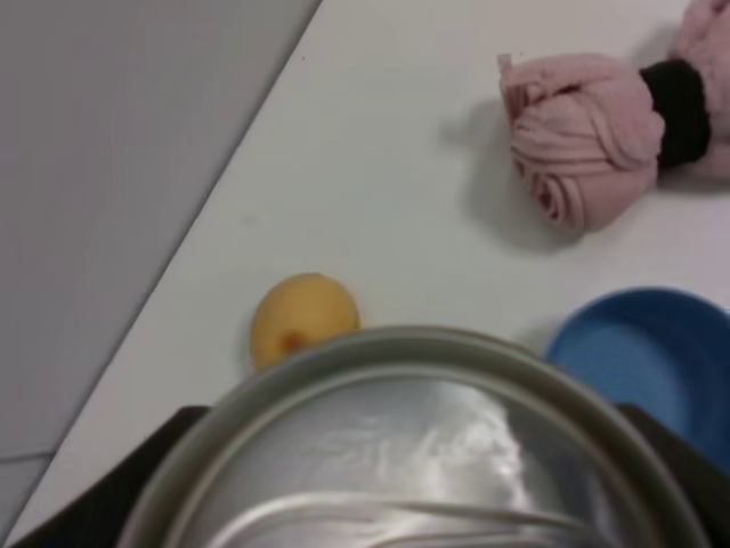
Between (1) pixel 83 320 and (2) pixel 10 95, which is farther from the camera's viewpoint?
(1) pixel 83 320

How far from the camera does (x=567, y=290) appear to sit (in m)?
0.398

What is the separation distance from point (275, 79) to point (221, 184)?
0.288 feet

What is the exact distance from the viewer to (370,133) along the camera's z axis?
43.5 cm

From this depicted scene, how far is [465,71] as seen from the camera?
436 mm

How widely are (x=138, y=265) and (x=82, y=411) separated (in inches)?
3.77

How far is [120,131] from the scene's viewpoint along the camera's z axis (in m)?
0.359

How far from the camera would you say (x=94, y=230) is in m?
0.375

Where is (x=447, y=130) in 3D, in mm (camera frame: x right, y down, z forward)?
(47, -90, 426)

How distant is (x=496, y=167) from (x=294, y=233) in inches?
5.10

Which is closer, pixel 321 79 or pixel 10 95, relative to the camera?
pixel 10 95

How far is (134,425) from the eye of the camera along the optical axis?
1.379ft

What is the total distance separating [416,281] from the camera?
1.345 ft

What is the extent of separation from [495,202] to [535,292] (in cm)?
5.9

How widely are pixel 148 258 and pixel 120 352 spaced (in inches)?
2.37

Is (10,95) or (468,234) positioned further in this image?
(468,234)

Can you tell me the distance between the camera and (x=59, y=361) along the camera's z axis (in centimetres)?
40.2

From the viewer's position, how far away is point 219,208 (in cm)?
44.0

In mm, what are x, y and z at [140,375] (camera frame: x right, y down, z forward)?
(-141, 60, 426)

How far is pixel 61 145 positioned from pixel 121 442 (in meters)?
0.188

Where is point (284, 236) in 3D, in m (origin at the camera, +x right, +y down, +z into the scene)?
(-0.054, -0.025, 0.430)
